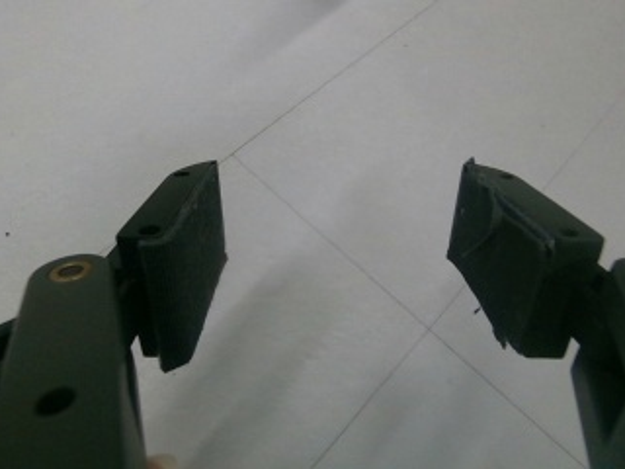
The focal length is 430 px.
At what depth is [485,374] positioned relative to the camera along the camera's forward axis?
127 millimetres

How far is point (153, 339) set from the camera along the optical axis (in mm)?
84

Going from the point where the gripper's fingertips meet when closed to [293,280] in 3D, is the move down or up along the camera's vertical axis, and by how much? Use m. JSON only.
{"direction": "down", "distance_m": 0.019}

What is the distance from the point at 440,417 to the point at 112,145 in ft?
0.478

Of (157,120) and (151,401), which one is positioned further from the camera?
(157,120)

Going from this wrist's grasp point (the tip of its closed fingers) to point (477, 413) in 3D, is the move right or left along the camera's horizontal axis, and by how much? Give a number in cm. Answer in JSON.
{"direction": "right", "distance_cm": 4.4}

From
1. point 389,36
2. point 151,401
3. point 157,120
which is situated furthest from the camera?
point 389,36

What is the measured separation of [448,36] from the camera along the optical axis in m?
0.191

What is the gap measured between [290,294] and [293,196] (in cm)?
3.6

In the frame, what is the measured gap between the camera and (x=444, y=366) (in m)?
0.128

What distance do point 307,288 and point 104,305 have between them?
0.077 metres

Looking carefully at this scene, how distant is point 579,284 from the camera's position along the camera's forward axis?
0.078 metres

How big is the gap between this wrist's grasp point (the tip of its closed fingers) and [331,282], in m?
0.037

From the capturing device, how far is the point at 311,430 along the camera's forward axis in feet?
0.389

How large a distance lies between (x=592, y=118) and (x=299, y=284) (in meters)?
0.141

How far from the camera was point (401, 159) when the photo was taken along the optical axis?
0.161 meters

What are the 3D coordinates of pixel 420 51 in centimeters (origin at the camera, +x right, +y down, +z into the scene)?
(4.8, -8.0, 18.6)

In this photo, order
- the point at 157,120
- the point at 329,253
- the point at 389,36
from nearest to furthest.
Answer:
1. the point at 329,253
2. the point at 157,120
3. the point at 389,36

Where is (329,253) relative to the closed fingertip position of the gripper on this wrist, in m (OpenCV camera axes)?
(0.001, 0.011, 0.035)

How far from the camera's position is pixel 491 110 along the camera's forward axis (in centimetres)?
17.3

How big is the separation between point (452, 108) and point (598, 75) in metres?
0.071

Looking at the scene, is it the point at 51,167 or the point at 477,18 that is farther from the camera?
the point at 477,18

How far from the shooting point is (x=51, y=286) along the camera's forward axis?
7.2 cm

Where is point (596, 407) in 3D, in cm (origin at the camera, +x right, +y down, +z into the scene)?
(4.6, 2.8, 6.8)

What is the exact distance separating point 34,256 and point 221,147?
73 mm

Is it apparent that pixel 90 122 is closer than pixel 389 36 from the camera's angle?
Yes

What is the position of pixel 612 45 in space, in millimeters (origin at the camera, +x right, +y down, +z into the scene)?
(136, -86, 192)
